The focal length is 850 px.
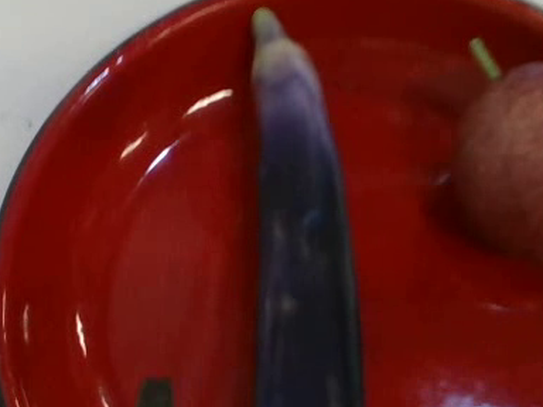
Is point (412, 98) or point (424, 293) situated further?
point (412, 98)

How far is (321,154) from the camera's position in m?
0.299

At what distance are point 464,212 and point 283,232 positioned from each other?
2.41 inches

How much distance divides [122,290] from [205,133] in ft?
0.233

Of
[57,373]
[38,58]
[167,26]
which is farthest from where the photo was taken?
[38,58]

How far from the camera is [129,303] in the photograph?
31.4 centimetres

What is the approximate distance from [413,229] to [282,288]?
6.5cm

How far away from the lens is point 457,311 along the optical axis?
306mm

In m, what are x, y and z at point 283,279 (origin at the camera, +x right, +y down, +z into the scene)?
(0.004, 0.025, 0.282)

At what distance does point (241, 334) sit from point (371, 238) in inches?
2.36

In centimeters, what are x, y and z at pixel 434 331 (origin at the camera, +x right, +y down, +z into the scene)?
(5.7, 4.5, 30.4)

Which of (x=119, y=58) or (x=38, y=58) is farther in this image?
(x=38, y=58)

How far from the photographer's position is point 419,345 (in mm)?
302

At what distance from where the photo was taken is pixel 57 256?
31.2 cm

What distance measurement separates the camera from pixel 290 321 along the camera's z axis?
274 mm

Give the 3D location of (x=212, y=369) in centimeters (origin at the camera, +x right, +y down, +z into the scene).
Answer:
(-2.1, 6.0, 30.3)

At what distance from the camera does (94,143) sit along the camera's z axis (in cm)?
32.2

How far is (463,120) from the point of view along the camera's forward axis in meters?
0.293

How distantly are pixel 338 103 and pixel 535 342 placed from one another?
0.115 metres

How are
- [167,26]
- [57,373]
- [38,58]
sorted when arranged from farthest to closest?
[38,58], [167,26], [57,373]

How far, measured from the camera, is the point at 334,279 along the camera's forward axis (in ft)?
0.917

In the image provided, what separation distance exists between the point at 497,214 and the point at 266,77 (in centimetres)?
9.4

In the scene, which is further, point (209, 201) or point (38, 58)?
point (38, 58)
